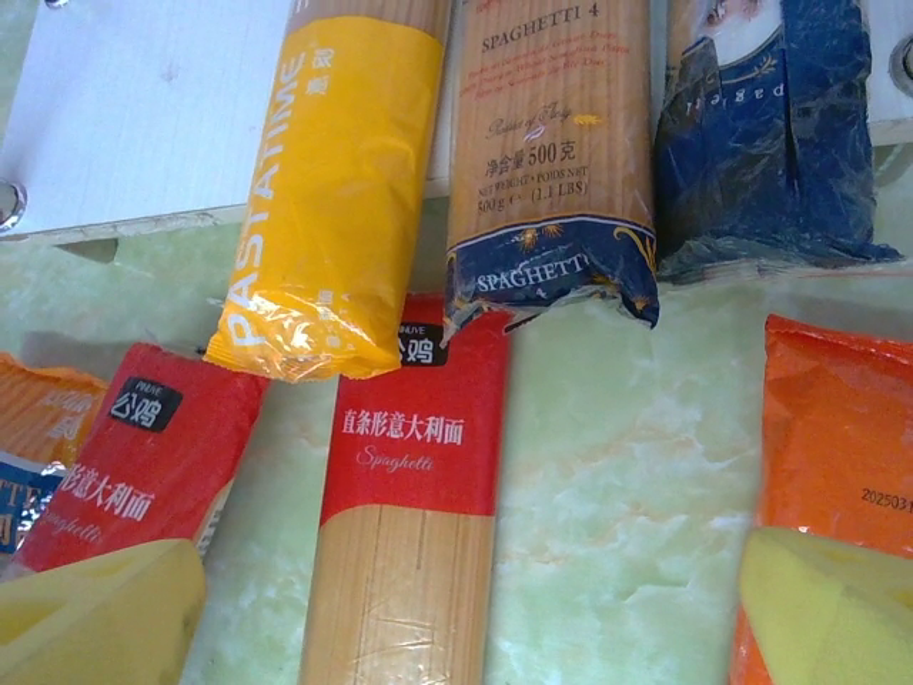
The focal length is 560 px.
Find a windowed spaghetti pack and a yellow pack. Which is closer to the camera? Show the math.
Windowed spaghetti pack: pixel (397, 610), depth ≈ 24.1 cm
Yellow pack: pixel (311, 313), depth ≈ 20.7 cm
Comparison: 20.7 < 24.1
Answer: yellow pack
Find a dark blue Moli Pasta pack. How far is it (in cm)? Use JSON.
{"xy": [765, 179], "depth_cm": 16.0}
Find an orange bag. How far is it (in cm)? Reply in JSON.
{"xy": [838, 388], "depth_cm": 19.7}
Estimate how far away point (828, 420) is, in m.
0.20
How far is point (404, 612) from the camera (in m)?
0.24
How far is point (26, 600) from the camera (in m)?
0.07
